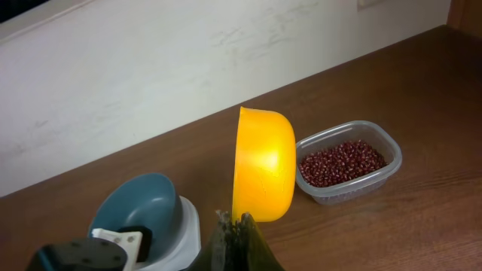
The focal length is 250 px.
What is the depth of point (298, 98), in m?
0.641
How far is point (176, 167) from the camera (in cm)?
61.0
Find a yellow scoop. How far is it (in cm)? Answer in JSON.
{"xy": [265, 162], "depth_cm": 10.8}
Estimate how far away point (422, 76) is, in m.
0.550
